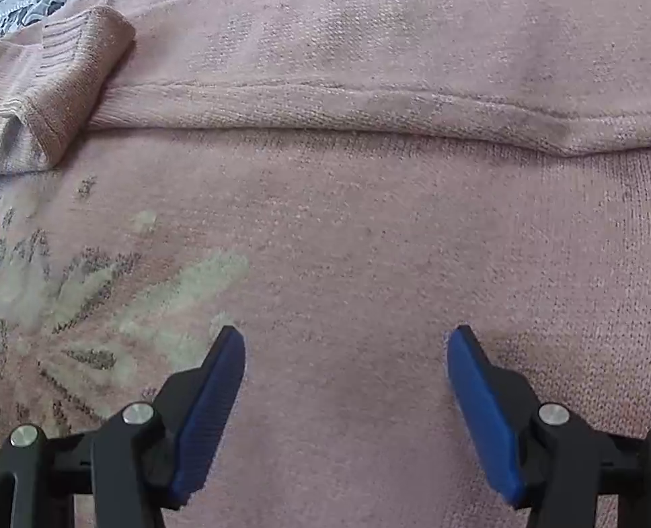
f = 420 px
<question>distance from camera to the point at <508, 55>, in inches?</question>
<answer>~5.4 in</answer>
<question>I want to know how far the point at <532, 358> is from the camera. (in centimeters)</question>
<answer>~11.4 cm</answer>
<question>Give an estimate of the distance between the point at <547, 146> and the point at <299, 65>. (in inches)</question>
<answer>~4.5 in</answer>
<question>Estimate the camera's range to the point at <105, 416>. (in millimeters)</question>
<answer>~161 mm</answer>
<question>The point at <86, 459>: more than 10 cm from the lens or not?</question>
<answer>No</answer>
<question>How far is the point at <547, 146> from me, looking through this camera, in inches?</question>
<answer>~5.1 in</answer>
